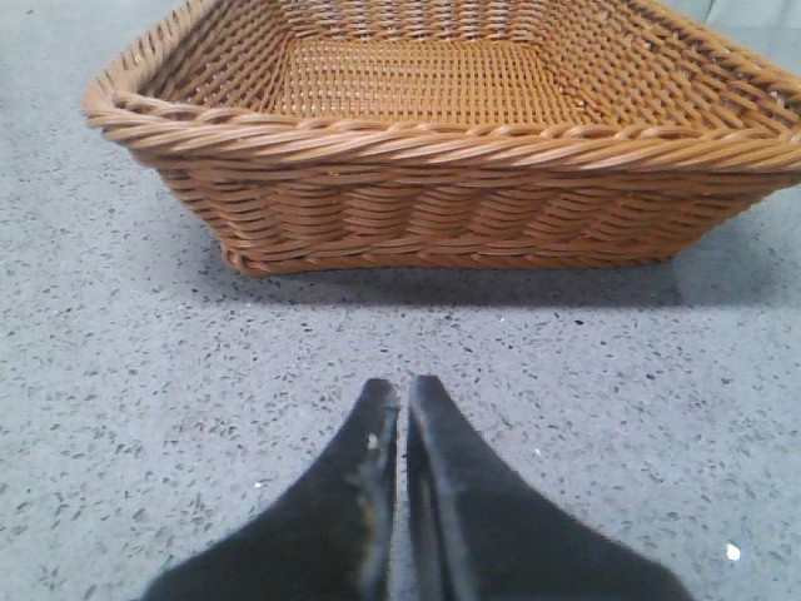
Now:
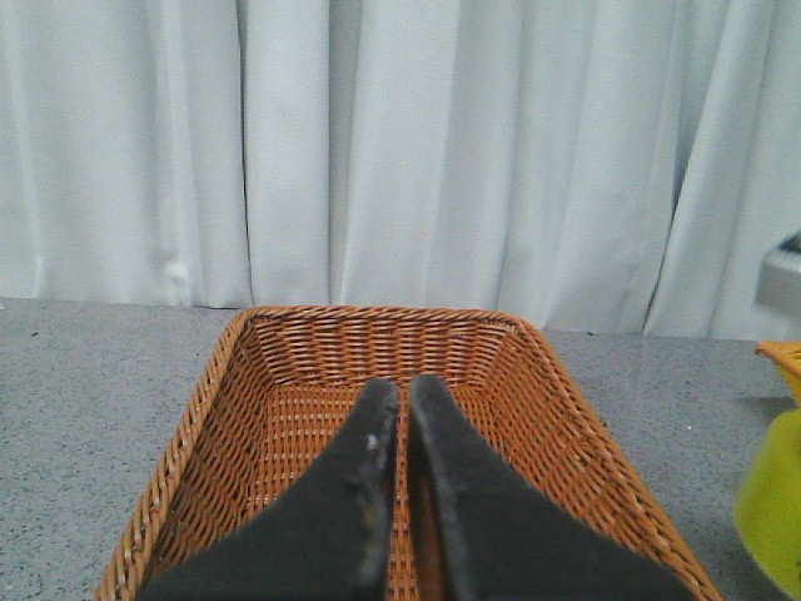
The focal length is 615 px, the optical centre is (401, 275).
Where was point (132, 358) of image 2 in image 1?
[137, 28]
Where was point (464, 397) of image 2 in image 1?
[508, 53]
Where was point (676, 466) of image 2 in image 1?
hidden
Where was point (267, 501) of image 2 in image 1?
[295, 109]
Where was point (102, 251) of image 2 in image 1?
out of view
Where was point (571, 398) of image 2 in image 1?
[640, 0]
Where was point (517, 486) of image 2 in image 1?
on the gripper
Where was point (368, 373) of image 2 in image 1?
[399, 30]
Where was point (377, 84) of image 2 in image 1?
out of view
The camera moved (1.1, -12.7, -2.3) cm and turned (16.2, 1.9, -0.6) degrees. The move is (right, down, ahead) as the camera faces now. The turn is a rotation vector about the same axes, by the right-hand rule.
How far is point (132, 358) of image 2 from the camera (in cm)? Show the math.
Same point in image 1: (137, 28)
Lens distortion: small
Corrected for the turn = (137, 28) rotated by (-16.2, -1.9, 0.6) degrees = (133, 209)
Parallax in y = 209 - 358 = -149 px
Pixels from centre = 209 - 275 = -66 px
Depth = (focal length * move down - pixels from centre * move ahead) / parallax = (615 * (-12.7) - (-66) * (-2.3)) / (-149) = (-7810.5 - 151.8) / (-149) = -7962.3 / (-149) = 53.4 cm
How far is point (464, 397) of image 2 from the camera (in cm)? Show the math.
Same point in image 1: (508, 53)
Lens distortion: small
Corrected for the turn = (508, 53) rotated by (-16.2, -1.9, 0.6) degrees = (483, 237)
Parallax in y = 237 - 397 = -160 px
Pixels from centre = 237 - 275 = -38 px
Depth = (focal length * move down - pixels from centre * move ahead) / parallax = (615 * (-12.7) - (-38) * (-2.3)) / (-160) = (-7810.5 - 87.4) / (-160) = -7897.9 / (-160) = 49.4 cm
